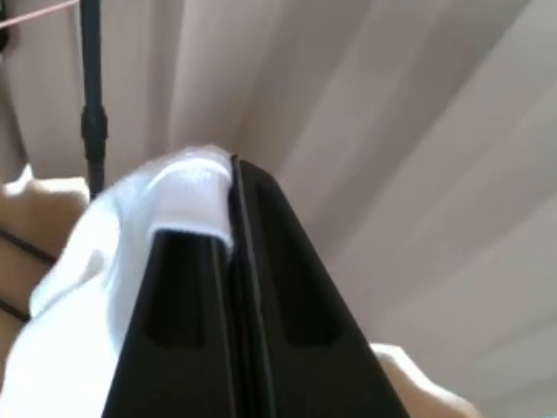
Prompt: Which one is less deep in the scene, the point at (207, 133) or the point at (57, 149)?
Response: The point at (207, 133).

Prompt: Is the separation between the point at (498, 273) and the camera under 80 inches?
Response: Yep.

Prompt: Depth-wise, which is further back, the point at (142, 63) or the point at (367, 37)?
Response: The point at (142, 63).

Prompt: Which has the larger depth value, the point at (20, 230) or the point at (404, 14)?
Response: The point at (20, 230).

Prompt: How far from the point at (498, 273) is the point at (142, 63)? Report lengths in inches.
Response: 28.8 inches.

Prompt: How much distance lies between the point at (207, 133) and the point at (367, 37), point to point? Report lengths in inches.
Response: 15.9 inches.

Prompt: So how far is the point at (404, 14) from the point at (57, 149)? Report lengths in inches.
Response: 36.7 inches.

